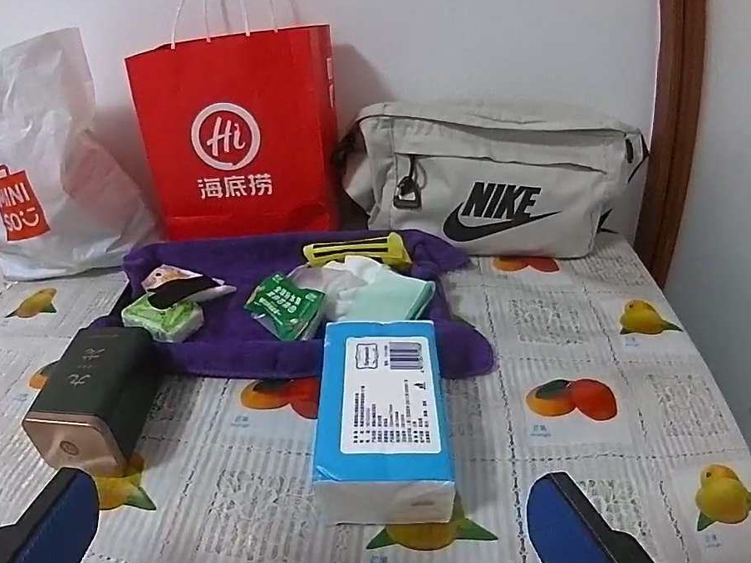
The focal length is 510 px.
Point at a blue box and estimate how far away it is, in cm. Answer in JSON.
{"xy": [384, 438], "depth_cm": 31.9}
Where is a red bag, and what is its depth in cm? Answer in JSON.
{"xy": [236, 116], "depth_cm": 55.3}
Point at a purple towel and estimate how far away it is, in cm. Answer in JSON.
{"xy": [231, 345], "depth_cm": 44.5}
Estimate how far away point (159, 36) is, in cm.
60.8
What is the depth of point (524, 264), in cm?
57.9
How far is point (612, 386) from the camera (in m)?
0.41
